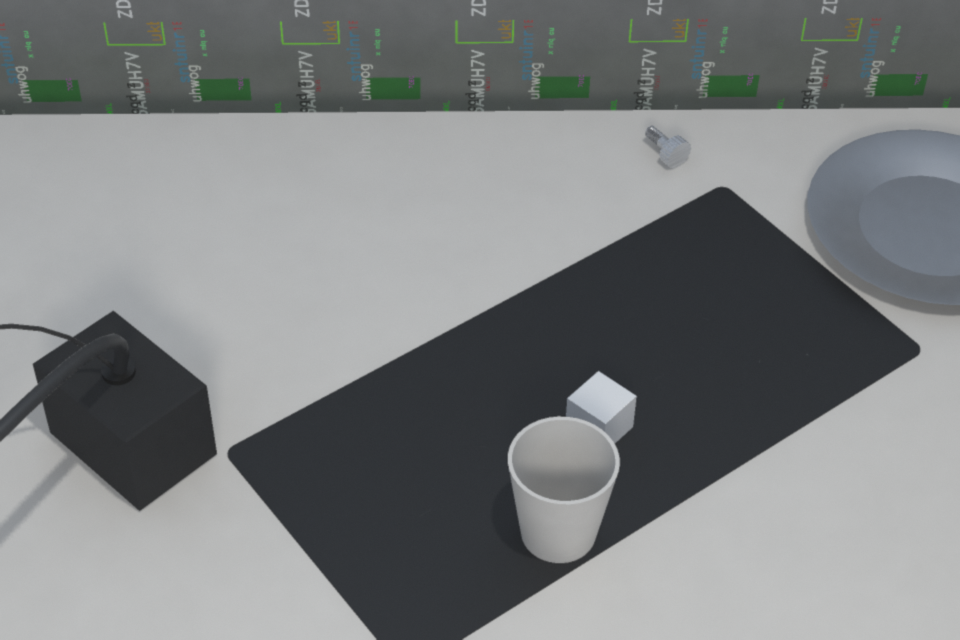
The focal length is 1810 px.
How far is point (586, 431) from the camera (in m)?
1.35
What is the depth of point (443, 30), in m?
1.77
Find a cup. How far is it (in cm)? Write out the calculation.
Location: (561, 475)
Opposite edges: (555, 417), (581, 556)
Size in the image = √((581 - 555)² + (556 - 417)²) = 141 px
Real size ≈ 10.7 cm
Depth = focal length · real size / size in the image = 1810 · 10.7 / 141 = 137.4 cm
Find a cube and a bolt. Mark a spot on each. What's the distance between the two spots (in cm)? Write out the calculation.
Cube: pixel (603, 406), depth ≈ 142.6 cm
Bolt: pixel (669, 147), depth ≈ 165.9 cm
Offset across the image ≈ 23.9 cm
Depth offset = 165.9 - 142.6 = 23.3 cm
Straight-line distance = √(offset across the image² + depth offset²) = √(23.9² + 23.3²) = 33.4 cm
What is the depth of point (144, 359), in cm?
139.1
